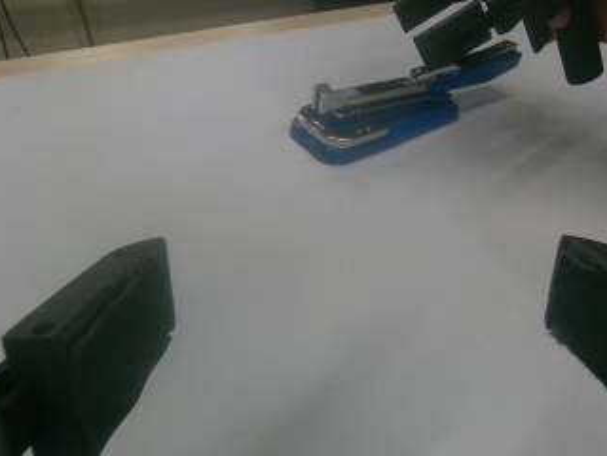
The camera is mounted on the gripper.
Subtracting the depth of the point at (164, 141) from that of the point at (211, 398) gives -125 mm.
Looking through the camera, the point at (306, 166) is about 267 mm away.
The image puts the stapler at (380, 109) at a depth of 282 mm.
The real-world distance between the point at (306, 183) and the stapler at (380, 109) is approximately 80 mm.
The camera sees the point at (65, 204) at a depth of 229 mm.
